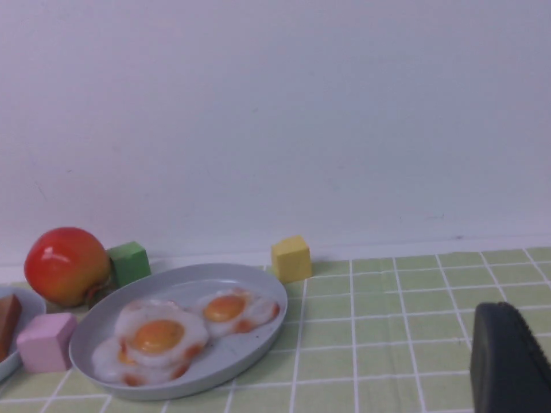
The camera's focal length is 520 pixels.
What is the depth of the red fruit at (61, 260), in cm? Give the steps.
Physical size ~ 6.8 cm
Edges: (40, 236), (88, 290)
Size in pixels = sqrt((88 - 40)**2 + (290 - 236)**2) = 72 px
Depth = focal length * physical size / size in pixels = 520 * 6.8 / 72 = 49.1 cm
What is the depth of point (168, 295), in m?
0.530
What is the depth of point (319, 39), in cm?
52.6
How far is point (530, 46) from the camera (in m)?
0.529
